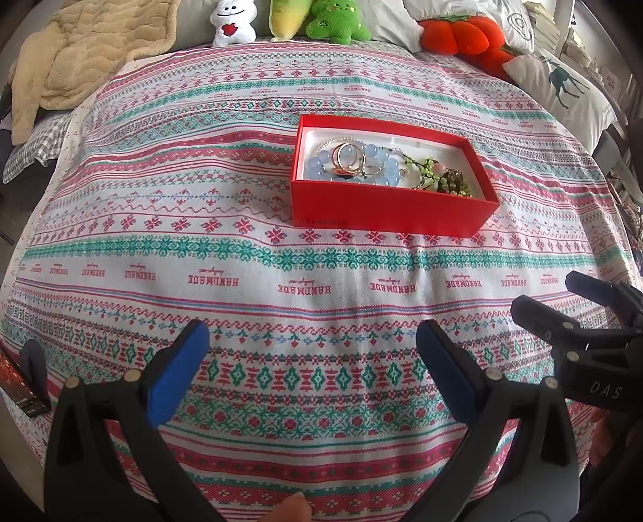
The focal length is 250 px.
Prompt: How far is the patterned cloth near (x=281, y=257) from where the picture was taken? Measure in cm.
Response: 19.9

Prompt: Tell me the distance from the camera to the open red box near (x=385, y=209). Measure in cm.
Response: 18.8

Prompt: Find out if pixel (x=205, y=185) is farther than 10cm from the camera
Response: yes

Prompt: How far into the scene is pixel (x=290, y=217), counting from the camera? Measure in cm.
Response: 22.0

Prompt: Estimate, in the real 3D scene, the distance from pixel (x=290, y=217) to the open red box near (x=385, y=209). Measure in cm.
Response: 8.4

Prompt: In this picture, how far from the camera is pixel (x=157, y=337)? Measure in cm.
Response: 15.5

